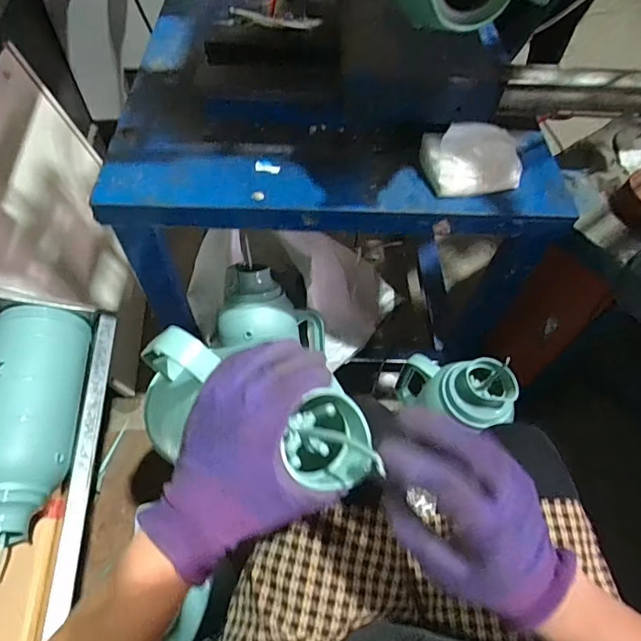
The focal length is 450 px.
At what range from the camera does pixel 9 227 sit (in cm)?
85.6

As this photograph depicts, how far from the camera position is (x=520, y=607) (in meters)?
0.290

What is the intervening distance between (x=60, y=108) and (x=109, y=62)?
29.7cm

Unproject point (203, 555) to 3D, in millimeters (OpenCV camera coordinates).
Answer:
(-73, 147, 282)

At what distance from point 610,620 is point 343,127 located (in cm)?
61.9

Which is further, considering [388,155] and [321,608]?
[388,155]

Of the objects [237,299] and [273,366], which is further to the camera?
[237,299]

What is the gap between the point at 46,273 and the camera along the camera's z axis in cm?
92.5

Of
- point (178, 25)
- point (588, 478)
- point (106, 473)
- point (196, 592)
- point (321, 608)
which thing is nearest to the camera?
point (321, 608)

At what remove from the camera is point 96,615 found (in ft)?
0.896

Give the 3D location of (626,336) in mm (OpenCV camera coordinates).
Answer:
(530, 28, 782)

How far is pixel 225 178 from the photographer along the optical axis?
0.625 meters

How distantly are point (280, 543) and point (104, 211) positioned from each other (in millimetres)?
461

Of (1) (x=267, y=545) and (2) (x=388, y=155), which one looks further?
(2) (x=388, y=155)

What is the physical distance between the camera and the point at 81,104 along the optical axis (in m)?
1.314

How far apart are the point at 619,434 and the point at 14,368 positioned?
1.189 meters

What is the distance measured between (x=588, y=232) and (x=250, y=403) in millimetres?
643

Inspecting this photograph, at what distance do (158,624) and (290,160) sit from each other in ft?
1.835

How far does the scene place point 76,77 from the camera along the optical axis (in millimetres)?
1270

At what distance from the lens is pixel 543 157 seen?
26.00 inches

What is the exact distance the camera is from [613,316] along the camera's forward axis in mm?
770

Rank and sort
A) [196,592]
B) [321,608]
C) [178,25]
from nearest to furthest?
[321,608]
[196,592]
[178,25]

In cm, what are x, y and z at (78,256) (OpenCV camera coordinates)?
(-56.1, -14.8, 104.5)
